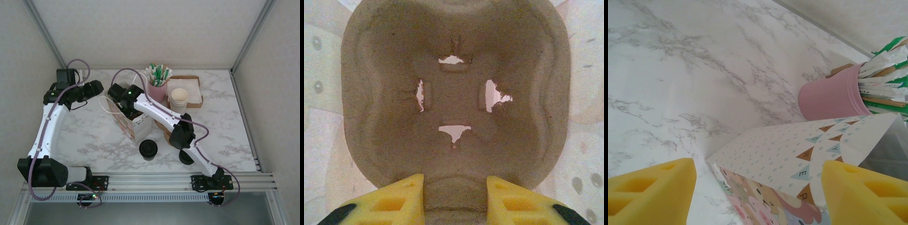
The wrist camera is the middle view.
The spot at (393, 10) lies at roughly 8.6 centimeters from the camera.
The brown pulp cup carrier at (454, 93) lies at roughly 12.1 centimeters from the camera.
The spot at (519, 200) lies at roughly 7.1 centimeters from the camera.
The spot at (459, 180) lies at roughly 8.2 centimeters from the camera.
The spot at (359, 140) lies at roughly 8.6 centimeters from the camera.
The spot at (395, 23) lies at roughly 9.1 centimeters from the camera.
